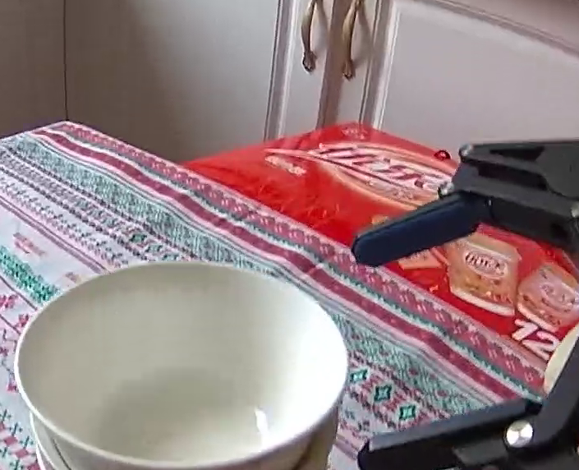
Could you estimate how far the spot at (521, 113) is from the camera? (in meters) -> About 0.785 meters.
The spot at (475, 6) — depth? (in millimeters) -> The spot at (475, 6) sits about 771 millimeters away.
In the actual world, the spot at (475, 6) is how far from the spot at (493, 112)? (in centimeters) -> That's roughly 14.6 centimeters.
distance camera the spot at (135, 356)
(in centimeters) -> Its depth is about 23.3 centimeters.
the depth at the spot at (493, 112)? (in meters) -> The spot at (493, 112) sits about 0.807 meters away.
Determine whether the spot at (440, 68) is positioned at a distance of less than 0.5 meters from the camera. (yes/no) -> no
